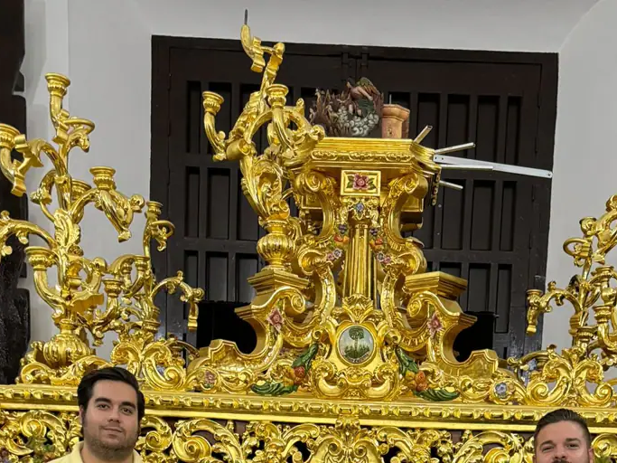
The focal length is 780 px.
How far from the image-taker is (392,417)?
223 cm

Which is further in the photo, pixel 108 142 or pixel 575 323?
pixel 108 142

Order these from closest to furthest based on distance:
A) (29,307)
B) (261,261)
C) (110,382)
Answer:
(110,382) → (29,307) → (261,261)

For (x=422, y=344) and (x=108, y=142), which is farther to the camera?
(x=108, y=142)

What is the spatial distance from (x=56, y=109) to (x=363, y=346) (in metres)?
1.18

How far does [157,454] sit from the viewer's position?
2.26m

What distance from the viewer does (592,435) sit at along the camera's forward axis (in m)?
2.22

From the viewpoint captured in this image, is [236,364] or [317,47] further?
[317,47]

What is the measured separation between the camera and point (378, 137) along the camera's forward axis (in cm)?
260

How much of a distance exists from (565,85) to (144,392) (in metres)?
3.16

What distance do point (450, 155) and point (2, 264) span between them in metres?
2.33

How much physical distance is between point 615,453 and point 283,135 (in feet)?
4.53

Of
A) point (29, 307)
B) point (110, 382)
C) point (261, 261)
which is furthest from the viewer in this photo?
point (261, 261)

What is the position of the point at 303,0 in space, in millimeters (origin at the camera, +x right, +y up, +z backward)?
(-24, 1297, -4367)

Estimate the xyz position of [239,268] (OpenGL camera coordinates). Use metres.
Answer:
(-0.39, -0.21, -4.49)

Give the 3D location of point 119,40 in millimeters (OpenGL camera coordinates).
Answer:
(-1038, 1054, -4342)

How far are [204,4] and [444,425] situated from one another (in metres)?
3.01

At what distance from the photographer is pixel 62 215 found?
94.2 inches

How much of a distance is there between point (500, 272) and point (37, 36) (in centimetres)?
278

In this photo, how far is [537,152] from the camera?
173 inches

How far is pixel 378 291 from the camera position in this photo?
2.50 meters

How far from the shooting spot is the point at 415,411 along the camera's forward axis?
2.21 m

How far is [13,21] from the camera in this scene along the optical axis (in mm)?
3661
